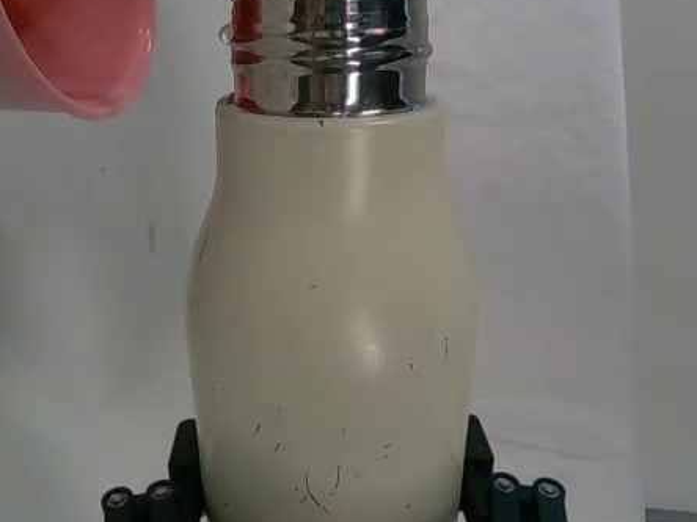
**Please report the distance between the lens and the spot at column 344, row 36.**
113 millimetres

**Any idea how far the spot at column 608, row 83 is from the spot at column 25, row 456?**
512 millimetres

**What is the Euclidean distance between the spot at column 344, row 36 and the spot at column 146, row 311?**
253 millimetres

**Camera-wise, the spot at column 642, row 320 or the spot at column 146, row 311, which is closer?**
the spot at column 146, row 311

**Give the depth of the spot at column 683, row 467 relative to the camera.**
710 millimetres

**From where this photo was taken, how far away is the spot at column 608, row 83?**
535 millimetres

**How far is the spot at column 25, row 456 from where the picture was taken?**
235 millimetres

